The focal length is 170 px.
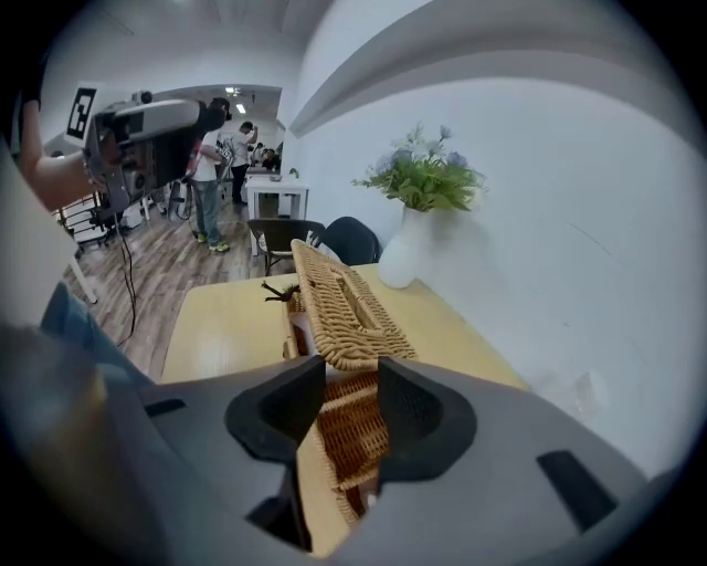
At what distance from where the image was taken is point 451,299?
0.395 meters

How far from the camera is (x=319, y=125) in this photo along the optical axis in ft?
3.740

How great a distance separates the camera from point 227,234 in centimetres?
188.3

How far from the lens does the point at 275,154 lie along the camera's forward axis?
302.0 centimetres

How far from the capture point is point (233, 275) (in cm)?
132.9

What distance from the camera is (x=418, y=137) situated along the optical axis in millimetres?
234

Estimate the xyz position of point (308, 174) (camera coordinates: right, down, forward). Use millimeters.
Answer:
(-451, -1056, 1480)

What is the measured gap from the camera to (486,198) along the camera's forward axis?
0.283 metres

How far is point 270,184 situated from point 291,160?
1.155m

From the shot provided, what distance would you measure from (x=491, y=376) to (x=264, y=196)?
4.268 meters

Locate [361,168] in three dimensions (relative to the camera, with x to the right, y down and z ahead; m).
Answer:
(0.037, -0.512, 0.687)

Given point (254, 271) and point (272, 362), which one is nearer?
point (272, 362)

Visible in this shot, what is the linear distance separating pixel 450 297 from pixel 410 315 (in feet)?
0.447

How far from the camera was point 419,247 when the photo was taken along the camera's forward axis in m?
0.376

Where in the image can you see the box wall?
(347, 442)

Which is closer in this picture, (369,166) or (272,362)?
(272,362)

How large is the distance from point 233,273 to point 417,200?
162.8 centimetres

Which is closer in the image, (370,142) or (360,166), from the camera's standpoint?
(370,142)
